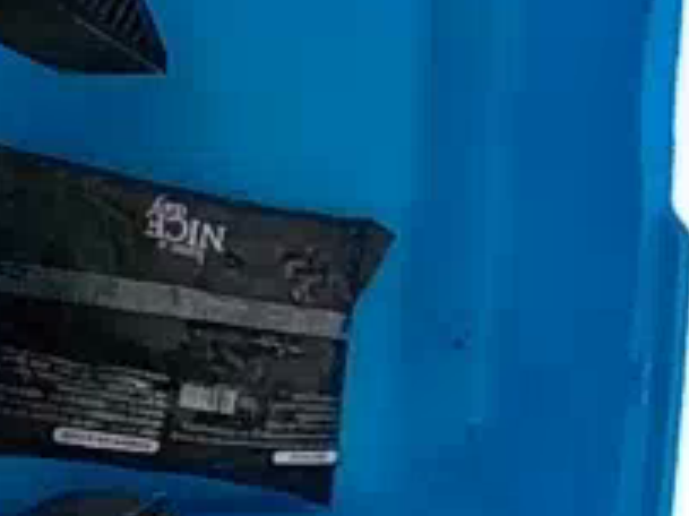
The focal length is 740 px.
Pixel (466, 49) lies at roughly 27.2 centimetres from the camera.
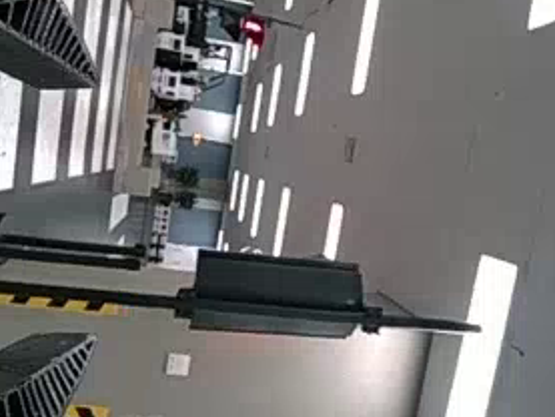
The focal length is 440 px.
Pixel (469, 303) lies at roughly 241.5 centimetres from the camera.
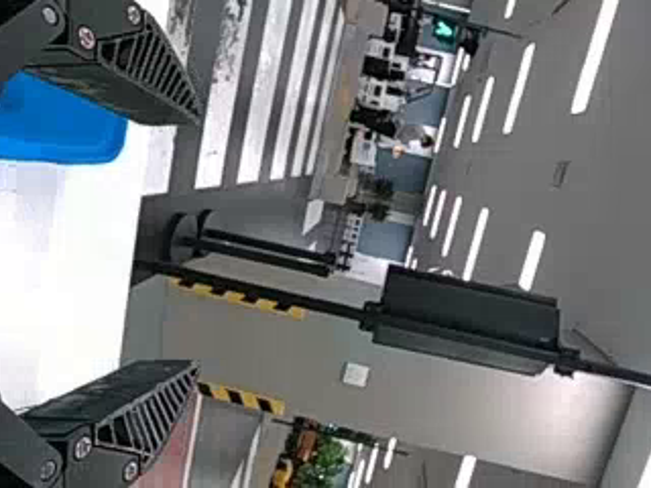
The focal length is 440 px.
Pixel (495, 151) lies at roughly 663.8 centimetres from the camera.
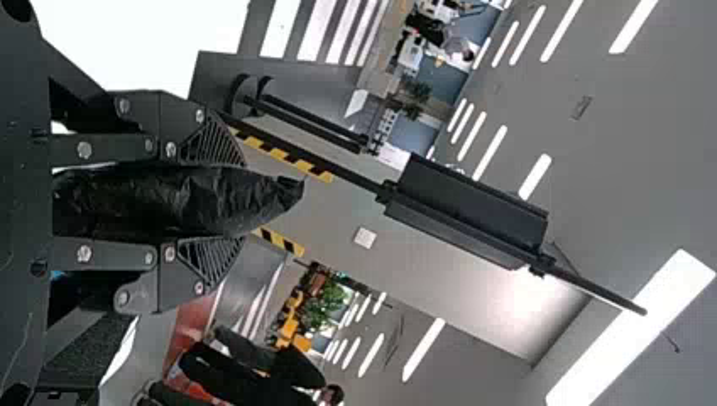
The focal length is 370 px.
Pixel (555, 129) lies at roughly 419.5 centimetres from the camera.
